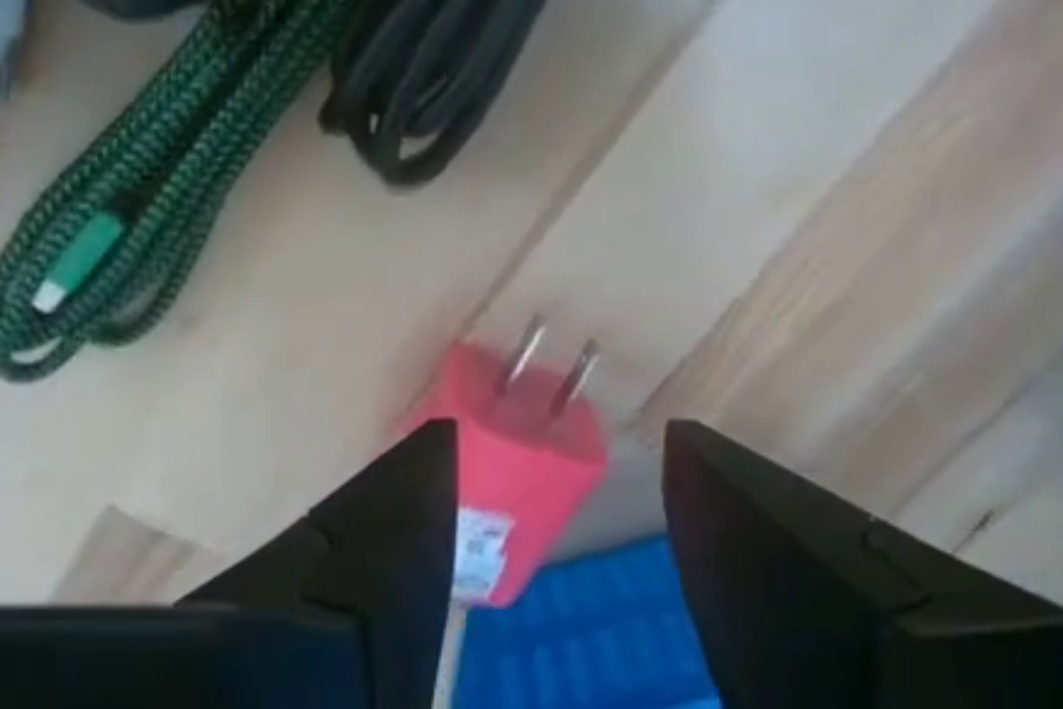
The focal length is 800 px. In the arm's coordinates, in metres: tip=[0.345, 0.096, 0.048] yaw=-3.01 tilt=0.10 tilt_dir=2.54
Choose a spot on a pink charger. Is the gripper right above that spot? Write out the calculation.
Pink charger: at (530, 437)
Going straight down, the gripper lands at: (518, 283)
Gap right in the picture ~ 0.000 m
Gap up in the picture ~ -0.020 m
Picture right, in the arm's axes = (cos(yaw), sin(yaw)) = (cos(-3.01), sin(-3.01)) = (-0.991, -0.131)
Picture up, in the arm's axes = (-sin(yaw), cos(yaw)) = (0.131, -0.991)
Move = gap right * picture right + gap up * picture up = 0.000 * (-0.991, -0.131) + (-0.020) * (0.131, -0.991) = (-0.003, 0.020) m
New position = tip + move = (0.345, 0.096) + (-0.003, 0.020) = (0.342, 0.116) m
Length of the move = sqrt((-0.003)**2 + 0.020**2) = 0.02022 m
Lined up (within 0.02 m)? 0.02022 >= 0.02, so no
